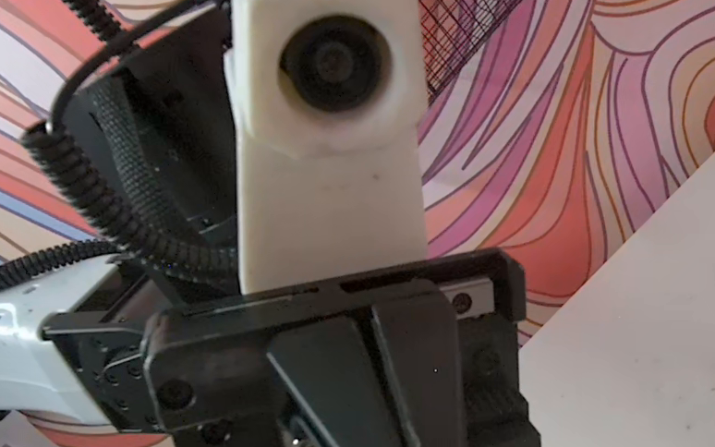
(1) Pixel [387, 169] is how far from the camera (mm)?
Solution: 155 millimetres
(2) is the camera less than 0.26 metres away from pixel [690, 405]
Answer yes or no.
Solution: no
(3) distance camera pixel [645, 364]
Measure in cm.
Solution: 47.2 centimetres
